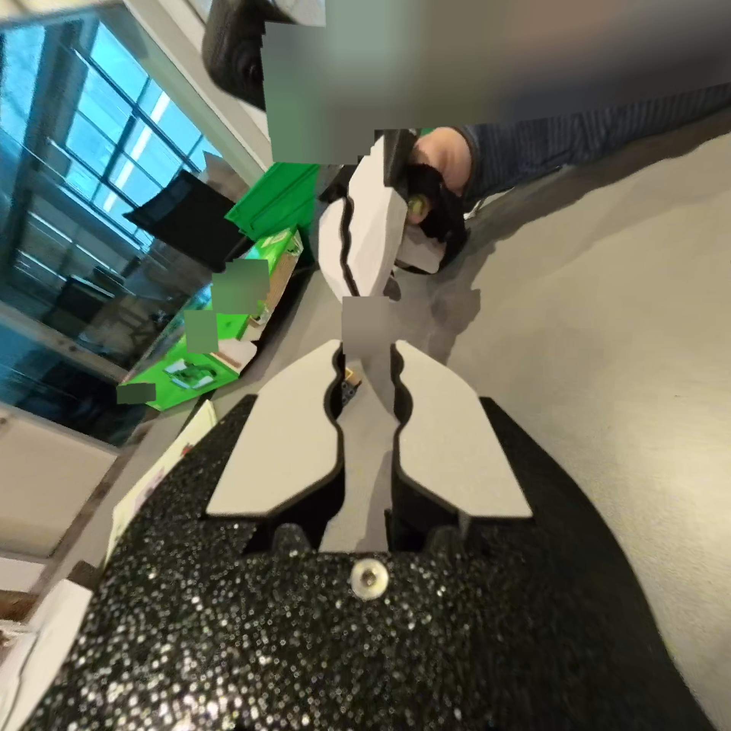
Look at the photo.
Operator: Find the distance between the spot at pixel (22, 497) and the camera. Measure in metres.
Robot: 2.589 m from the camera.
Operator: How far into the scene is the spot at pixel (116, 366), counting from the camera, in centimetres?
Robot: About 326.6 cm from the camera.
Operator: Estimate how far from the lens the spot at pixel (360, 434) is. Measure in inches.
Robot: The camera is 8.2 in from the spot at pixel (360, 434).
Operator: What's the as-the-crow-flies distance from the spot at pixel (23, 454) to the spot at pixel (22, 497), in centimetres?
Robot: It's about 35.2 cm.
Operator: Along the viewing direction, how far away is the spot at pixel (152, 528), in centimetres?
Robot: The camera is 6.0 cm from the spot at pixel (152, 528).
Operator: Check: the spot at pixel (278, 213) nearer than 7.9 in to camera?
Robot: no
